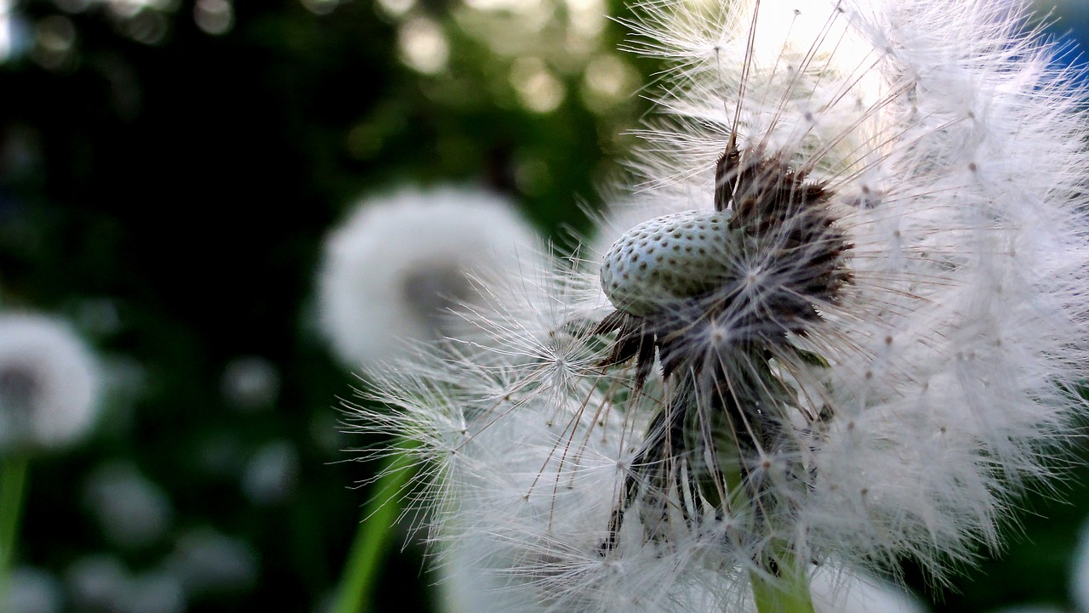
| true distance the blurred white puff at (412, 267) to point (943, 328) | 5.4 inches |
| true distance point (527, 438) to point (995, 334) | 2.2 inches |
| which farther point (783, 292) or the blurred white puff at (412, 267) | The blurred white puff at (412, 267) |
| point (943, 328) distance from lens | 6.2 inches |
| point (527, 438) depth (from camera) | 6.9 inches |
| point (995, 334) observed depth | 6.1 inches |
